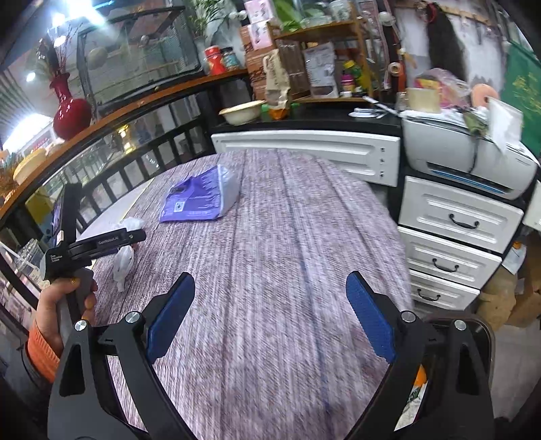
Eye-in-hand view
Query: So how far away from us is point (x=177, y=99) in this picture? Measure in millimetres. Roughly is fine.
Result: 1014 millimeters
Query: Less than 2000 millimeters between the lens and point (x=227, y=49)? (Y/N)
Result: Y
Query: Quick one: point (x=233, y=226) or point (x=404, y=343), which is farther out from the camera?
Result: point (x=233, y=226)
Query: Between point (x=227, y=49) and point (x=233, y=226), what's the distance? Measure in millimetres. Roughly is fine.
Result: 1063 millimeters
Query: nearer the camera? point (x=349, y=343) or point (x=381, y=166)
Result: point (x=349, y=343)
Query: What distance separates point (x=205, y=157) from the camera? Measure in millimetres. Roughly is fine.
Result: 625 millimeters
